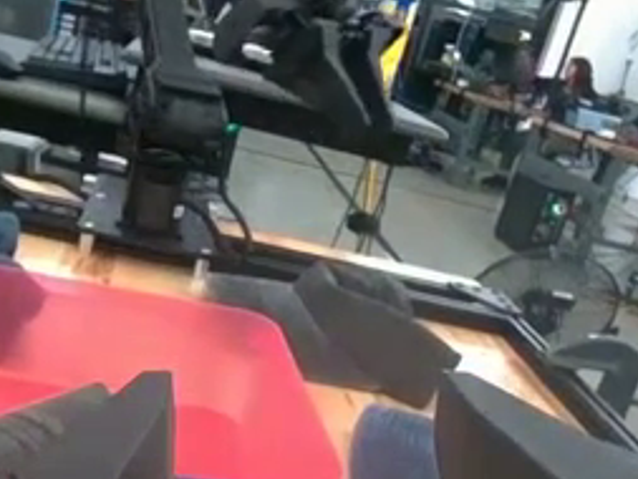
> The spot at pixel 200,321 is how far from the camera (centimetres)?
It's about 50.2 cm away.
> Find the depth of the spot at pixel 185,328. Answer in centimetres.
Roughly 50.1 cm from the viewpoint.
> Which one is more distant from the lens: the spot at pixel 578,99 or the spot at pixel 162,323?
It's the spot at pixel 578,99.
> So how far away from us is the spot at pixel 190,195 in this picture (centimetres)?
It's roughly 77.4 cm from the lens.
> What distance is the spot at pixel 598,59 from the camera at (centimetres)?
The spot at pixel 598,59 sits about 489.4 cm away.
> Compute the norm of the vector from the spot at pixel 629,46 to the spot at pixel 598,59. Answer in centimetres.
That's roughly 16.7 cm.
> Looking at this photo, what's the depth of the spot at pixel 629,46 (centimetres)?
I'd say 482.9 cm.
